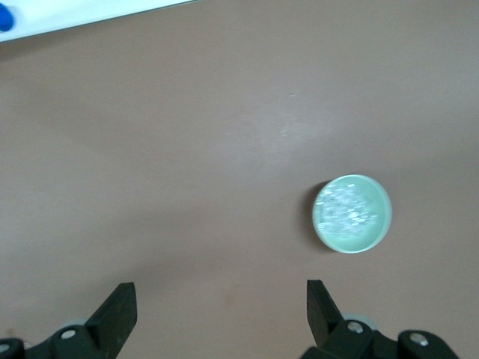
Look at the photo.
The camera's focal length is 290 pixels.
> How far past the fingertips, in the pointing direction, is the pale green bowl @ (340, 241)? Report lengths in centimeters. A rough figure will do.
35 cm
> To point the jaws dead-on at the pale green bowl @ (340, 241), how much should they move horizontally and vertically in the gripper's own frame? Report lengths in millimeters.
right 193 mm, down 91 mm
